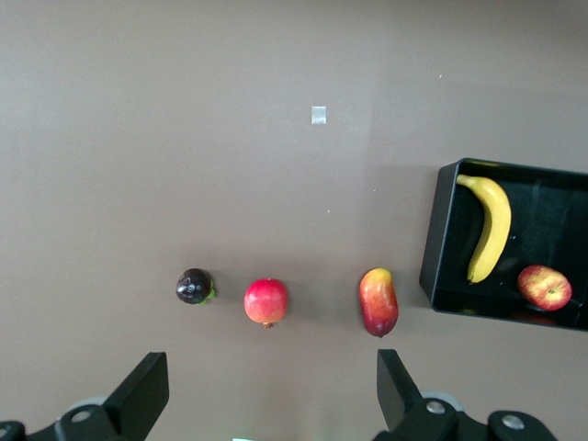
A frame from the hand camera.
[request] What is the Euclidean distance between the red-yellow mango at (x=378, y=301) and the small dark fruit at (x=195, y=286)?
[reply] 315 mm
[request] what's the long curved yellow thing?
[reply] It's a banana.
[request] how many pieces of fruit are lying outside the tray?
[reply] Three pieces of fruit are outside the tray.
[request] In this picture, how far from the camera is the point at (x=362, y=380)?
[reply] 681 mm
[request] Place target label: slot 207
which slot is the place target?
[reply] Slot 207
[request] Give the depth of the box at (x=439, y=239) relative to the camera.
[reply] 559 mm
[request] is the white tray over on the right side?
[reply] There is a tray on the right, but it's black, not white.
